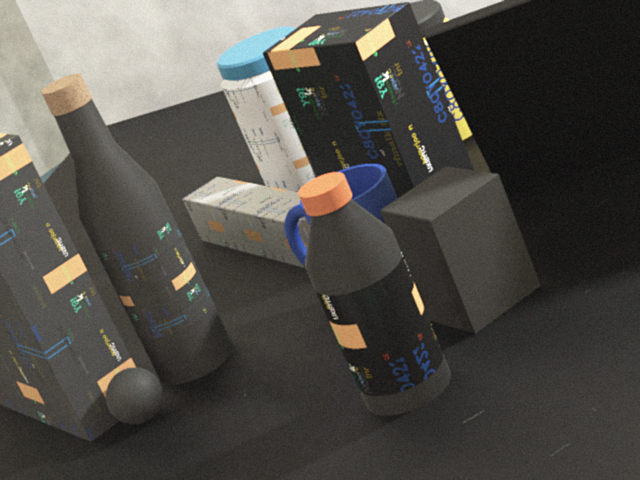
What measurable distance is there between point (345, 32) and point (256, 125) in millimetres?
173

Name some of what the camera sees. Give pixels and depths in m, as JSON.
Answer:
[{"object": "bottle", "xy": [138, 243], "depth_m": 1.092}]

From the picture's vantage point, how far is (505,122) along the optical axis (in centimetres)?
111.3

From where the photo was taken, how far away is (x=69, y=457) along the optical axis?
1101 millimetres

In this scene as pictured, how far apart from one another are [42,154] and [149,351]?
10.133 ft

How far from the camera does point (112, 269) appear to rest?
3.630 feet

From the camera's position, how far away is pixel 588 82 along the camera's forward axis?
109.0 centimetres

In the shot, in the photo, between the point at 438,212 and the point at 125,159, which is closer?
the point at 438,212

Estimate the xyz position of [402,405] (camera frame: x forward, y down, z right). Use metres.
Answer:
(0.974, 0.103, 0.051)

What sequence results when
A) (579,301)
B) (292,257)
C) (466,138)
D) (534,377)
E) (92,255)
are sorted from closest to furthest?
1. (534,377)
2. (579,301)
3. (292,257)
4. (466,138)
5. (92,255)

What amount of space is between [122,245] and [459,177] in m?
0.24

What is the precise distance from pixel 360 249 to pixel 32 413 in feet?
1.18

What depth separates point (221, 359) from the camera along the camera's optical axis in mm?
1140

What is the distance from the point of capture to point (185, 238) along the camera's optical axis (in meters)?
1.40

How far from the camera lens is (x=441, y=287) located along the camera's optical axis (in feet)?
3.39

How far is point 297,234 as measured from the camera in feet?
3.78

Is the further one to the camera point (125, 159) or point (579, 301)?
point (125, 159)

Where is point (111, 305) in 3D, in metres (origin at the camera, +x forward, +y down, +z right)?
(1.324, 0.055, -0.176)
